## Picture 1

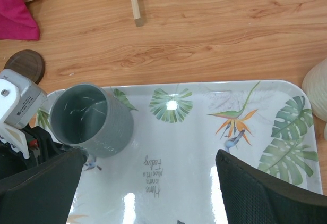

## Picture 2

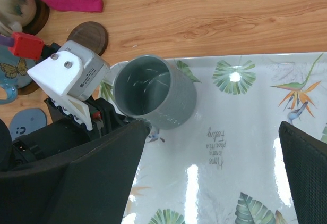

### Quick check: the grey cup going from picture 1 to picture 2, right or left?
right

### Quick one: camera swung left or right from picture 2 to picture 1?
right

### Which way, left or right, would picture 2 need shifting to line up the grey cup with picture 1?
left

